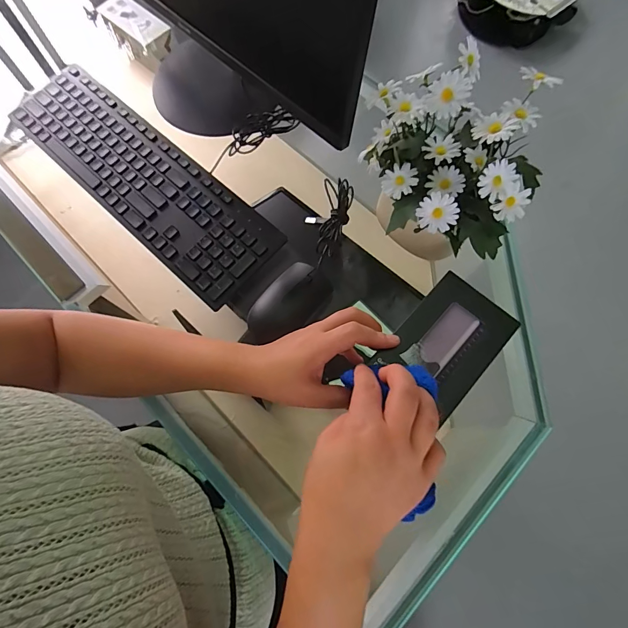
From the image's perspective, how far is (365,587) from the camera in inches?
9.70

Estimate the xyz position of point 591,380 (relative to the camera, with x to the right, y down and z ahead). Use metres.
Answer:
(1.260, 0.303, 1.672)

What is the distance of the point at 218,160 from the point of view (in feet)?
1.62

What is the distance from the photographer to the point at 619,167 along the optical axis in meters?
1.62

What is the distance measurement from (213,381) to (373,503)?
0.628 ft

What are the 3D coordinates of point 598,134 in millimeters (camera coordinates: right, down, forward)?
(1380, -869, 1790)

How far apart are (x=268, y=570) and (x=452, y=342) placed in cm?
30.6

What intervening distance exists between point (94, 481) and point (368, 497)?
6.66 inches

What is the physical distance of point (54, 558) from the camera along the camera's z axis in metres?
0.18

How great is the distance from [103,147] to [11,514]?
472 mm

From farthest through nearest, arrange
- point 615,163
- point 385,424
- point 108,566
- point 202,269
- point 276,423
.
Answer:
point 615,163
point 276,423
point 202,269
point 385,424
point 108,566

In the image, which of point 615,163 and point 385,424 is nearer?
point 385,424

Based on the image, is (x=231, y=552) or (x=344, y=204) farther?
(x=344, y=204)

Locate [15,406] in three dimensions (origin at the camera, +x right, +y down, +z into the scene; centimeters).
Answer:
(-17.4, 5.4, 21.5)

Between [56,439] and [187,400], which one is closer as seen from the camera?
[56,439]

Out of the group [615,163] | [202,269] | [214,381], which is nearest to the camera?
[214,381]

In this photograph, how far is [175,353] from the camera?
0.37m

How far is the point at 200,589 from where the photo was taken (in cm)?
29.6

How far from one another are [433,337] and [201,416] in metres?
0.51

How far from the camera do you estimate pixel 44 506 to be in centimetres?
18.9

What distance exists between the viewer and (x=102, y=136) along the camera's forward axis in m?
0.50

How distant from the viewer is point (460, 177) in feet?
1.18

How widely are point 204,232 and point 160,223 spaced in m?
0.06
